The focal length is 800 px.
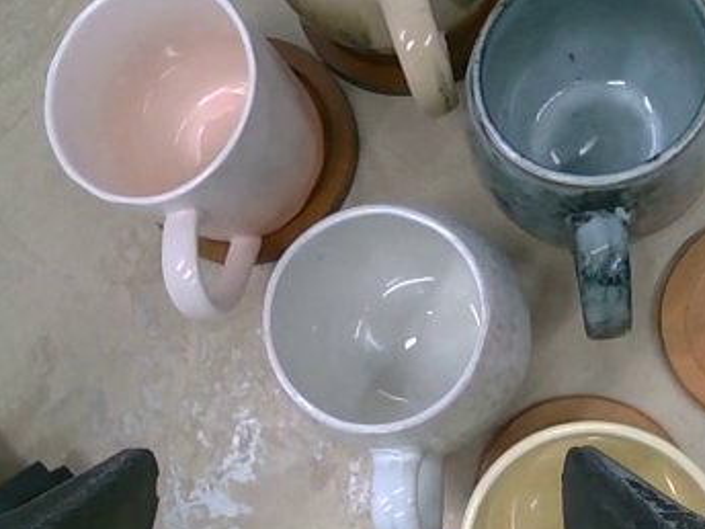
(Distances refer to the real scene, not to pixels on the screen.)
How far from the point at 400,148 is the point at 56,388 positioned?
0.685 ft

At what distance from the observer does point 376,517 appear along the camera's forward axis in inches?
10.23

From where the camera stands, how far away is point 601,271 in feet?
0.831

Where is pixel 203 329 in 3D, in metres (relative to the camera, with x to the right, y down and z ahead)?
(-0.071, 0.031, 0.386)

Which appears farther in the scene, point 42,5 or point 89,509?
point 42,5

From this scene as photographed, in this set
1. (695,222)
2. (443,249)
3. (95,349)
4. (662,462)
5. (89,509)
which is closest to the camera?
(89,509)

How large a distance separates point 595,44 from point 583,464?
23.3 centimetres

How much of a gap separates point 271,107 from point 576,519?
211 millimetres

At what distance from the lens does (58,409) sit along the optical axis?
1.321ft

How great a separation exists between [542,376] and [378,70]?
0.153 meters

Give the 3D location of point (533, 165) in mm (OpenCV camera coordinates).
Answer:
(59, -32, 257)

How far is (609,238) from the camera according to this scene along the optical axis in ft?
0.838

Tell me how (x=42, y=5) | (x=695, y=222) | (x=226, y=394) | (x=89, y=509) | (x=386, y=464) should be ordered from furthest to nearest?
(x=42, y=5) > (x=226, y=394) > (x=695, y=222) > (x=386, y=464) > (x=89, y=509)

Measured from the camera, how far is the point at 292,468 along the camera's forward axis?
36.0 centimetres

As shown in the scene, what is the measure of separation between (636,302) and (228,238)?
0.583ft

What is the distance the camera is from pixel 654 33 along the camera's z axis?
11.44 inches

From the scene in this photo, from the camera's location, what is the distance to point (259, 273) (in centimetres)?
38.3

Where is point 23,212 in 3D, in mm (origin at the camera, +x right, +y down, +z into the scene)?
(-172, -27, 430)

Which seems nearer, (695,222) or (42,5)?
(695,222)

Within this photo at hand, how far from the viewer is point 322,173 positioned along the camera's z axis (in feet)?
1.210

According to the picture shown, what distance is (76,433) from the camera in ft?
1.302

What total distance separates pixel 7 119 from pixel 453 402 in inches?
12.36

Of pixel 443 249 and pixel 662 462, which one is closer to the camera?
pixel 662 462
